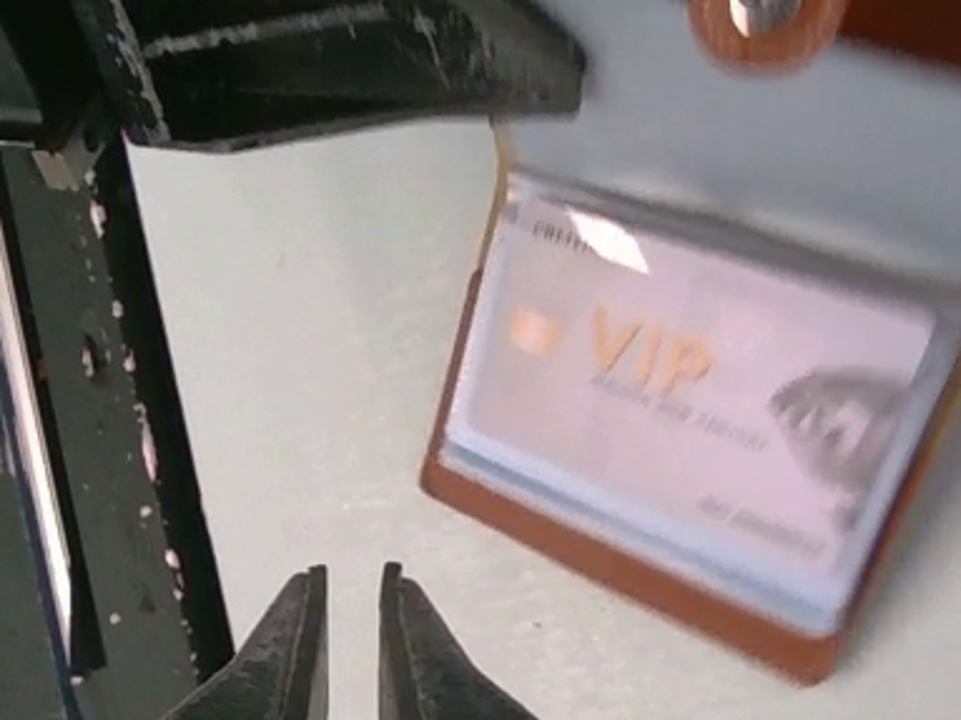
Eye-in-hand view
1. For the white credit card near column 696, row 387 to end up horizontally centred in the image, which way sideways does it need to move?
Left
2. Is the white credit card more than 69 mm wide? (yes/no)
Yes
